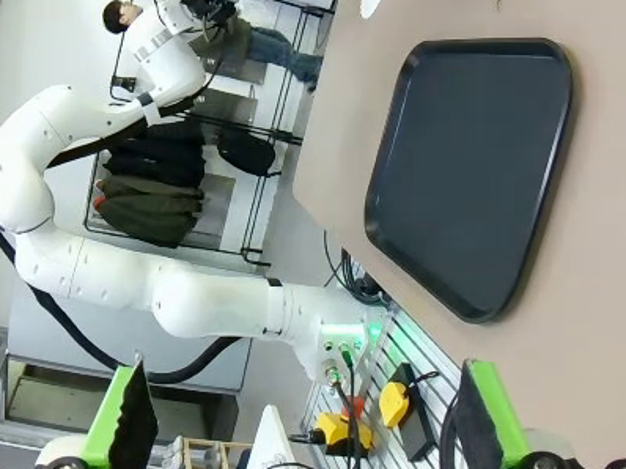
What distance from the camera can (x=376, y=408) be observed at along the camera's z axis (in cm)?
95.1

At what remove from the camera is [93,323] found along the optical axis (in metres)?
4.18

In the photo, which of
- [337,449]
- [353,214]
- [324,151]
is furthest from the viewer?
[324,151]

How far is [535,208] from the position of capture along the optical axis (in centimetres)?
44.5

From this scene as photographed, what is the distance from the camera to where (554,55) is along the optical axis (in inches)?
17.64

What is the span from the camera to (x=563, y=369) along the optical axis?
393 mm

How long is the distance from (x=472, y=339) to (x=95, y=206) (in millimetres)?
4026

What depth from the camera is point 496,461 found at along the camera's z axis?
10.5cm

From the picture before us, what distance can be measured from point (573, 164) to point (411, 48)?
0.38 m

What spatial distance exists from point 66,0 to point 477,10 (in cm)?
410.3

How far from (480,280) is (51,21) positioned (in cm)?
426.8

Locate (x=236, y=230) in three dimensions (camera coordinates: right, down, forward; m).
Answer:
(-0.602, -0.030, 4.500)

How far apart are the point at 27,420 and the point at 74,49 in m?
3.13

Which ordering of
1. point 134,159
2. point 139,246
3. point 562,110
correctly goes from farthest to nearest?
point 139,246 → point 134,159 → point 562,110

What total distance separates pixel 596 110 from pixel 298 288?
27.39 inches

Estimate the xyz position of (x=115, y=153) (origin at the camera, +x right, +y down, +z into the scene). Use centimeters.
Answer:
(-142.4, -58.2, 393.8)

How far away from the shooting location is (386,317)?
3.213ft

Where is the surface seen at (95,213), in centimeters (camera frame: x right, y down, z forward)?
(-167.6, -15.7, 418.8)

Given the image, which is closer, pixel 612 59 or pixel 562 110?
pixel 612 59

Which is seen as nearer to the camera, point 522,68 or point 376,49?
point 522,68

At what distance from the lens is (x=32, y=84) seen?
3.91 m

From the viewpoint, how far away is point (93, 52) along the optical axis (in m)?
3.96

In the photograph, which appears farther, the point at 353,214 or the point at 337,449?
the point at 337,449
